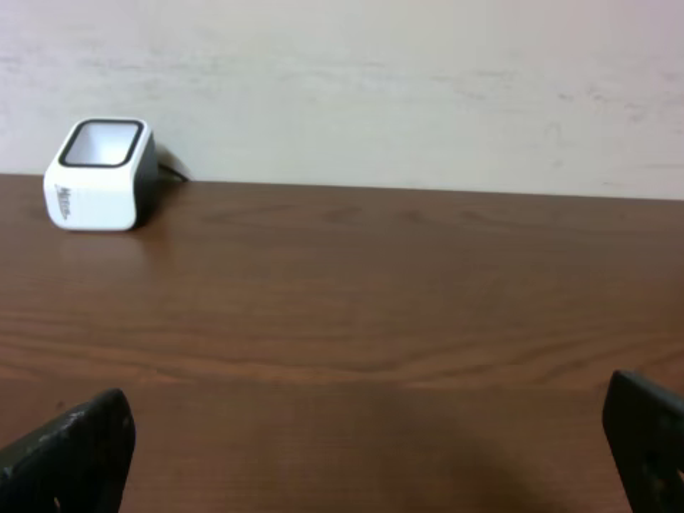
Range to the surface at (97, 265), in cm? 42.5 cm
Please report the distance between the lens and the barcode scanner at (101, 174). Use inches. 17.9 in
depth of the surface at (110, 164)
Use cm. 46.2 cm
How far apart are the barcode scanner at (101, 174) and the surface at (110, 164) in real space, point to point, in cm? 1.4 cm
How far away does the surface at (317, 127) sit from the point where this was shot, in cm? 56.5 cm
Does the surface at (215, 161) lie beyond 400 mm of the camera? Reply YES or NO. YES
